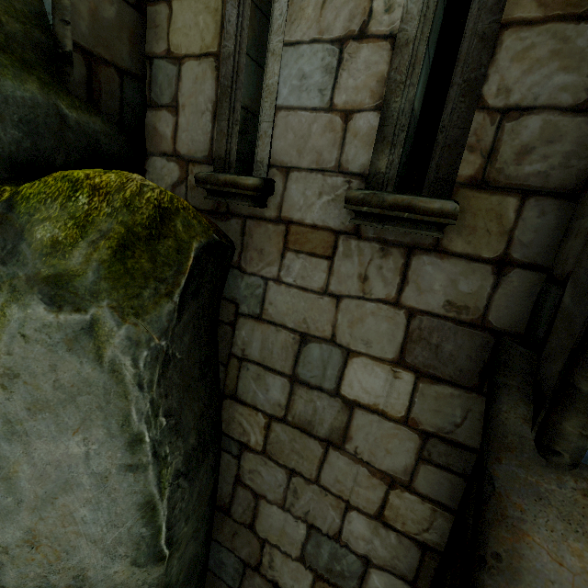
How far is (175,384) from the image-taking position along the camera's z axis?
150 cm

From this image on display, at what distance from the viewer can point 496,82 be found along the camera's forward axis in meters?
1.18

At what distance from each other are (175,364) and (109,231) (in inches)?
27.2

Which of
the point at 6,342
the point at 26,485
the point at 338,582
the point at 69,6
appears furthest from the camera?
the point at 338,582

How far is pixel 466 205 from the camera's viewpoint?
4.27ft

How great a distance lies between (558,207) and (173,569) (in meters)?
2.59

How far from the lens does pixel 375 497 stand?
5.41 ft

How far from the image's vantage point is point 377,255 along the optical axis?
150 cm

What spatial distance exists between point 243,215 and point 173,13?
1290 mm

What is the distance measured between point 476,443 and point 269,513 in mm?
1400

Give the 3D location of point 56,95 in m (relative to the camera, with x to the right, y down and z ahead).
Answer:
(-1.24, -1.03, 1.53)

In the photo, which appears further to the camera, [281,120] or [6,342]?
[281,120]

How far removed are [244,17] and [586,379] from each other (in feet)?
7.30

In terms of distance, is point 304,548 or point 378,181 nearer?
point 378,181

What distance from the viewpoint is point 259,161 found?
1685 mm

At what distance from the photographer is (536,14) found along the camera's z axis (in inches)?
43.3

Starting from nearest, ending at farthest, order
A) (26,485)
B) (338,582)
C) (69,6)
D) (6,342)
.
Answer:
1. (6,342)
2. (26,485)
3. (69,6)
4. (338,582)

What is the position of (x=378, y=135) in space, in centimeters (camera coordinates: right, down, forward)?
(40, -75, 139)

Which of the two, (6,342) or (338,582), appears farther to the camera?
(338,582)

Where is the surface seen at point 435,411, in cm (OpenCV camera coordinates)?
(70, 58, 147)

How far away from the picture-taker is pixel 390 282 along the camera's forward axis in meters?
1.50

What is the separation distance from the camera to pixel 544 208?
119cm

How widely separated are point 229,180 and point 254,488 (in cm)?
201
